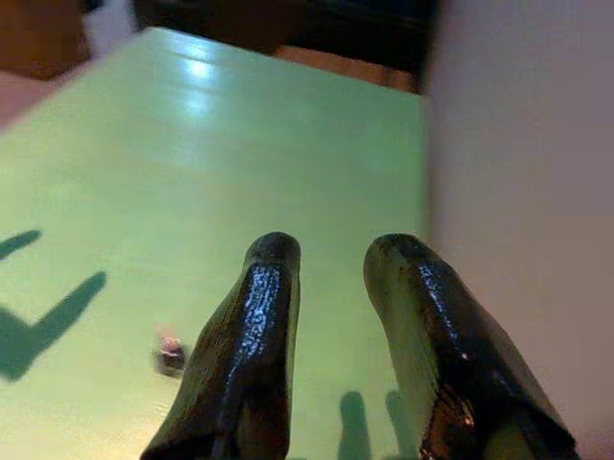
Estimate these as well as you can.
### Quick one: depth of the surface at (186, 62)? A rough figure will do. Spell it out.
fifty-four centimetres

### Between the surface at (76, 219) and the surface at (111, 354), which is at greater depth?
the surface at (76, 219)

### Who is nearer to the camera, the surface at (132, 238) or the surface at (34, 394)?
the surface at (34, 394)

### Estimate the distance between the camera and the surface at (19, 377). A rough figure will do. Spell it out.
twenty-five centimetres

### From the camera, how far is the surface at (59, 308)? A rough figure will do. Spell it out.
twenty-eight centimetres

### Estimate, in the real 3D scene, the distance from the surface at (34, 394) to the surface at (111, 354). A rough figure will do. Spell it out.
five centimetres

